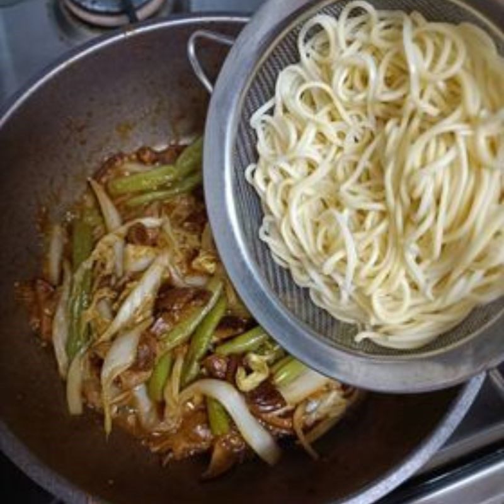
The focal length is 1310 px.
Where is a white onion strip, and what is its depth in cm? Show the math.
Pixel: (237, 415)
Opposite edges: (200, 380), (279, 457)
Size in pixels = √((279 − 200)² + (457 − 380)²) = 110 px
True size ≈ 6.5 cm
Depth = focal length × true size / size in pixels = 1310 × 6.5 / 110 = 77.4 cm
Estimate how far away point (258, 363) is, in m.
0.776
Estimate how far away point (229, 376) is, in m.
0.780
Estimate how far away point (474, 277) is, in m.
0.673
